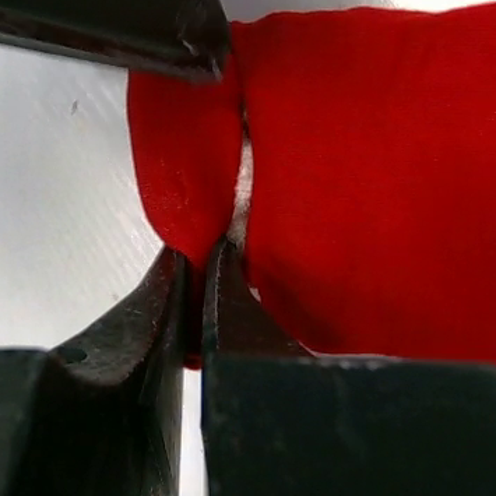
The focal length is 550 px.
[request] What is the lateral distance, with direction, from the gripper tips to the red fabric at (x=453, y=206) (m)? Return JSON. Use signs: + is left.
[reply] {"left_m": -0.058}
